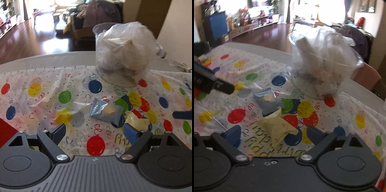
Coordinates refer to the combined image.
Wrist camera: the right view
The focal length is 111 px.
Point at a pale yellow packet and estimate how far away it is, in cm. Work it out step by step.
Location: (276, 127)
Edge pixels: (267, 115), (283, 140)
Apparent size = sqrt((283 - 267)**2 + (140 - 115)**2) = 30 px
Physical size ~ 6.2 cm
Distance from the camera = focal length * physical size / apparent size = 111 * 6.2 / 30 = 22.9 cm
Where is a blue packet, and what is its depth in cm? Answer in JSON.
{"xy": [267, 100], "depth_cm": 28.5}
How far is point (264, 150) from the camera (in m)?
0.224
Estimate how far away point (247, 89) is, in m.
0.333
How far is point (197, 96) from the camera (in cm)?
31.5
